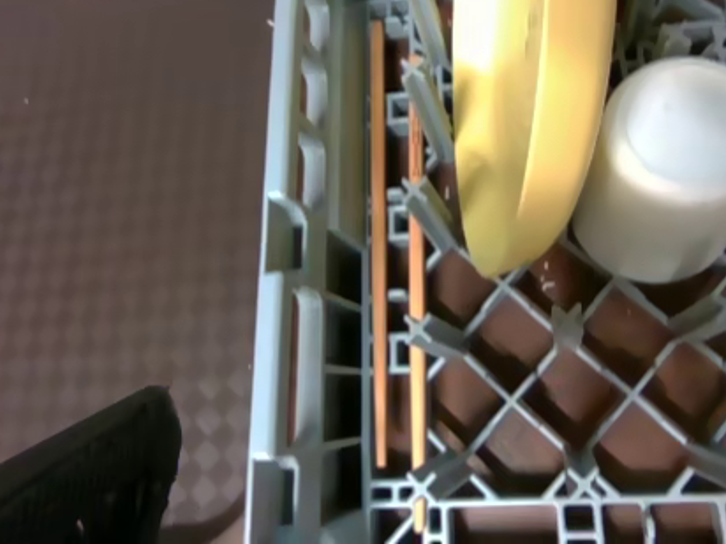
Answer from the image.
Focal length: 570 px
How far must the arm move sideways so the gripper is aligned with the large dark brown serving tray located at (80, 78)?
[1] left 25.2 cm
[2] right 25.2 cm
[1]

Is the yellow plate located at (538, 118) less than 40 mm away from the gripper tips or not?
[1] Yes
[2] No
[2]

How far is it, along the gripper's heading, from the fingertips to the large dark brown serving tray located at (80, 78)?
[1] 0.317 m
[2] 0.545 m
[1]

